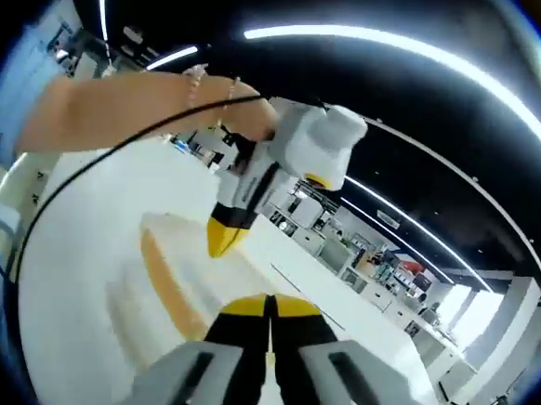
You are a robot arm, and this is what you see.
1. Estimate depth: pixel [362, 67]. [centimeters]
182.6 cm
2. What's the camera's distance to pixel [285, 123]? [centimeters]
16.1 cm
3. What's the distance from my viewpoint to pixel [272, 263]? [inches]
22.8 in
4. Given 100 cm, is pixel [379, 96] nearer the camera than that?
no
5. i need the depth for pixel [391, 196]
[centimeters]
378.4 cm
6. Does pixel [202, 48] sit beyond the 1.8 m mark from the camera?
yes
